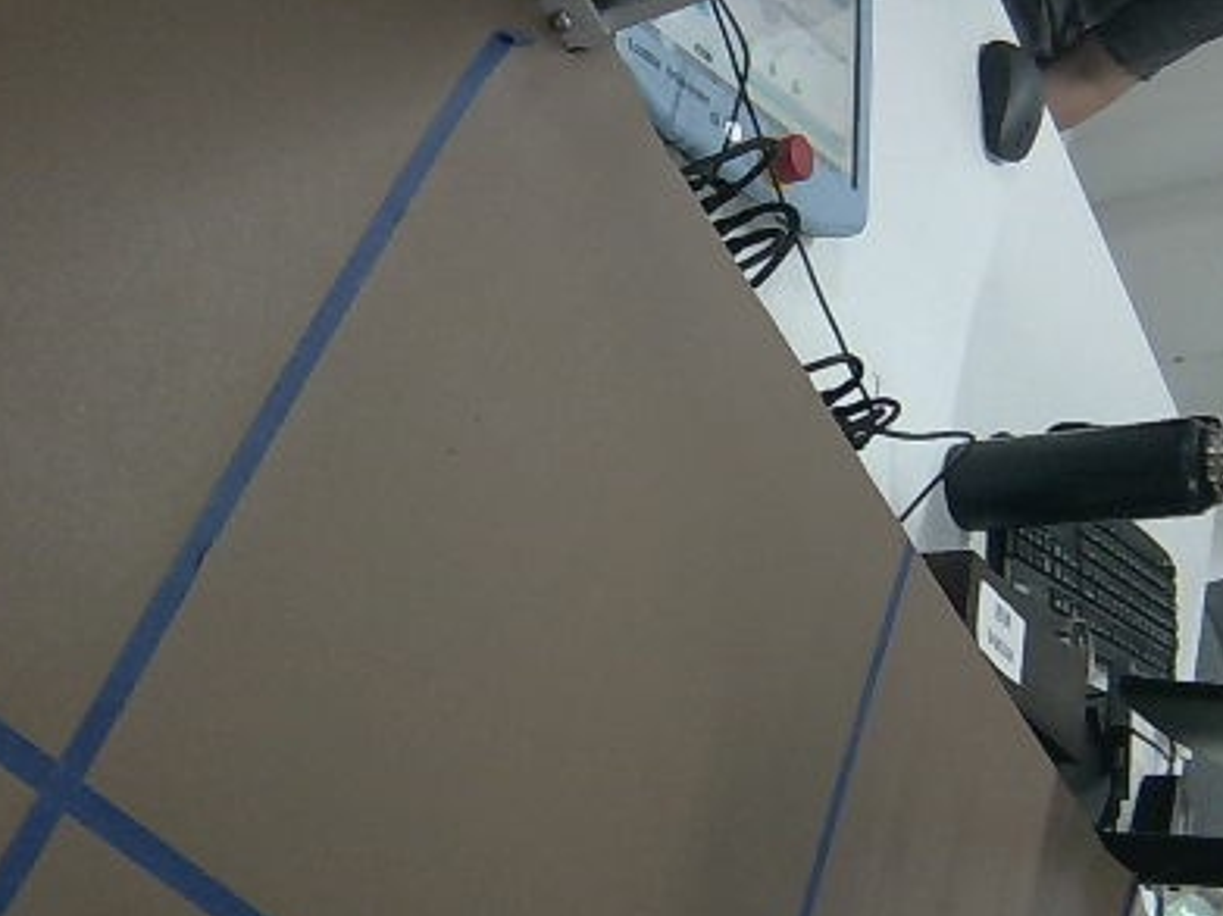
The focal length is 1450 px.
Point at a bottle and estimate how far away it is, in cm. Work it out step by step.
Location: (1083, 473)
Endpoints: (1108, 426), (1115, 516)
Span in the image = √((1115 - 1108)² + (516 - 426)²) = 90 px
Real span ≈ 6.6 cm
Depth = focal length · real span / span in the image = 1450 · 6.6 / 90 = 106.3 cm
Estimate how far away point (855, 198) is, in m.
0.97
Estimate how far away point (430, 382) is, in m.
0.54
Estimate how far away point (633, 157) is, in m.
0.65
